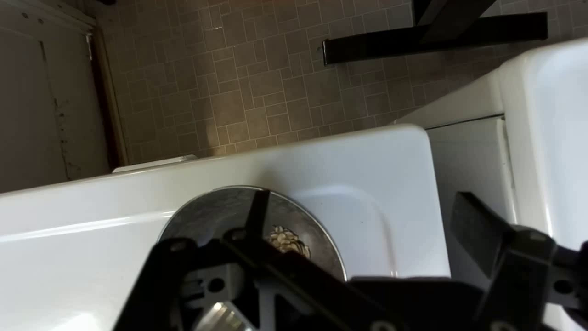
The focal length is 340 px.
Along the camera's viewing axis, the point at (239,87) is 114.8cm out.
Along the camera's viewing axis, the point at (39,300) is 29.0cm out.
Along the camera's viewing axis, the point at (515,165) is 24.9cm out.
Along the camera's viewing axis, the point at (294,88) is 111.3cm out.
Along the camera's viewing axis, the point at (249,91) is 114.2cm out.
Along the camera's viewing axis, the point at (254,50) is 112.9cm out.
